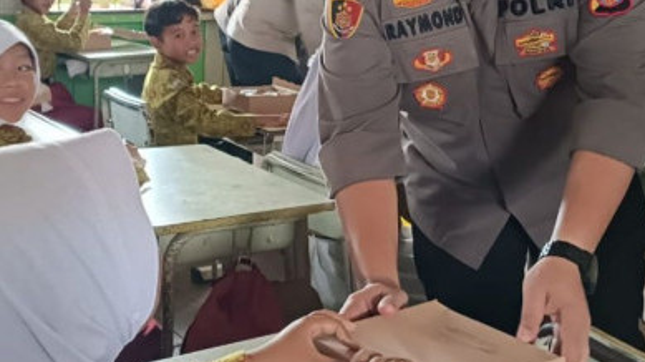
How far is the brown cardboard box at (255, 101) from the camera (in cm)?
364.3
